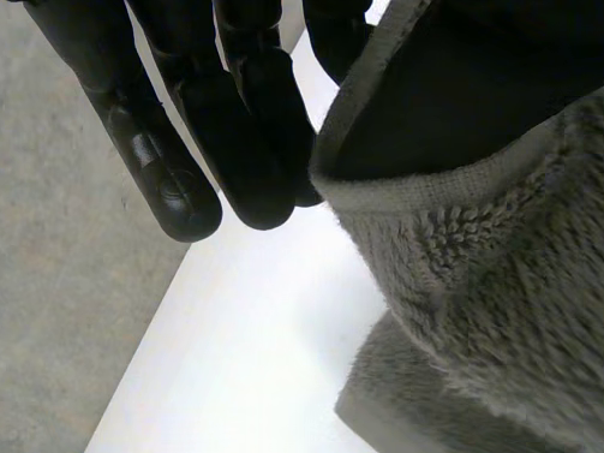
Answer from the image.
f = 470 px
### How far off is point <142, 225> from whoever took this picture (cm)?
Roughly 60.4 cm from the viewpoint.

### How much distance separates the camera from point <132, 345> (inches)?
Approximately 24.0 in.

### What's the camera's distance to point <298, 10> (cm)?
I'd estimate 68.2 cm.

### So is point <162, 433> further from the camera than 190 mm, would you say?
Yes

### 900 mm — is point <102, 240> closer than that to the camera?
Yes

